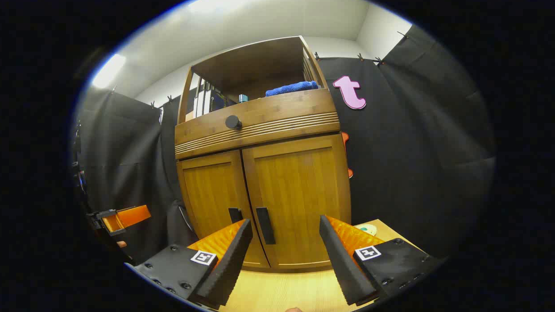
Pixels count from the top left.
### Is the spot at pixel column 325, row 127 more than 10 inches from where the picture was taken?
Yes

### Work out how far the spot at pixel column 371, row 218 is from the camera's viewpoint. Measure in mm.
Looks like 766 millimetres.

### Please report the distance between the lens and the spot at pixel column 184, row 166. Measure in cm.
About 42.6 centimetres from the camera.

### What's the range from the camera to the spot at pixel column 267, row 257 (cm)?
It's about 38.9 centimetres away.

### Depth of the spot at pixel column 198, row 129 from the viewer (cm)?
That's 43.1 centimetres.

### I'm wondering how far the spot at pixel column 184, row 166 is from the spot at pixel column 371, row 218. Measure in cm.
~114.6 centimetres

